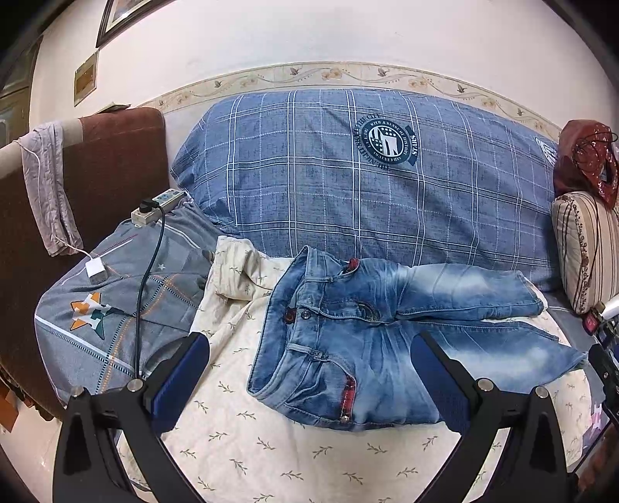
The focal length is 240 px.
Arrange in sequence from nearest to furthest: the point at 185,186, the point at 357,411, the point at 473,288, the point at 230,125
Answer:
the point at 357,411 → the point at 473,288 → the point at 230,125 → the point at 185,186

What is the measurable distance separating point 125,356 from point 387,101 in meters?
0.743

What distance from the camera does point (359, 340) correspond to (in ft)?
1.166

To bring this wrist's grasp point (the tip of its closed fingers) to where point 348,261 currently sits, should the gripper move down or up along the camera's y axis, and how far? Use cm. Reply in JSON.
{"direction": "up", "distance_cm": 4.6}

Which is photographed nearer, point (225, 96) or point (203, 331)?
point (203, 331)

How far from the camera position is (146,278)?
13.92 inches

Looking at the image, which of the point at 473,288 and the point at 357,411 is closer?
the point at 357,411

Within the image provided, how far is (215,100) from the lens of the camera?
68.8cm

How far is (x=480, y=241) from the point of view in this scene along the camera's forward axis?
0.473 m

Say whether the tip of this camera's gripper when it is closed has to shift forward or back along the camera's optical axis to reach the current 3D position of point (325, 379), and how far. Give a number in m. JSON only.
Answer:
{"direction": "forward", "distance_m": 0.152}

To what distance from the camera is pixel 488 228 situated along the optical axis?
46.5 centimetres

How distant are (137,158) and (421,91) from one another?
1.030m

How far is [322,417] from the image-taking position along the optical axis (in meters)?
0.245

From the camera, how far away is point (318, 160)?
1.655 ft

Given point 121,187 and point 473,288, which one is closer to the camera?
point 473,288

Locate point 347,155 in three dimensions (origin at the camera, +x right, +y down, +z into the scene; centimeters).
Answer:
(8.9, -25.1, 49.3)

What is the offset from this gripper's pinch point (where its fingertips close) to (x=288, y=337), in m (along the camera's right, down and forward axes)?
(-0.032, 0.078, 0.232)

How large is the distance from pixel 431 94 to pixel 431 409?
2.898 feet

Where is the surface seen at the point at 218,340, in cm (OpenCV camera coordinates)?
(-14.4, 11.9, 35.1)

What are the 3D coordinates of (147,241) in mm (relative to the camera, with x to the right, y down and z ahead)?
(-345, -53, 423)

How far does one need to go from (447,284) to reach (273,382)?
0.379m

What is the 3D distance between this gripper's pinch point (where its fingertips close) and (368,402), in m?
0.191

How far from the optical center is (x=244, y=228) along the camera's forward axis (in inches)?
21.84

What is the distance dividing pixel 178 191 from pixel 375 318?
2.014 ft

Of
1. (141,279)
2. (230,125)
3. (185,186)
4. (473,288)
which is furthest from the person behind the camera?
(185,186)

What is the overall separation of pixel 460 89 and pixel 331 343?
0.919 meters

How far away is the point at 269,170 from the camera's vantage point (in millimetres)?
526
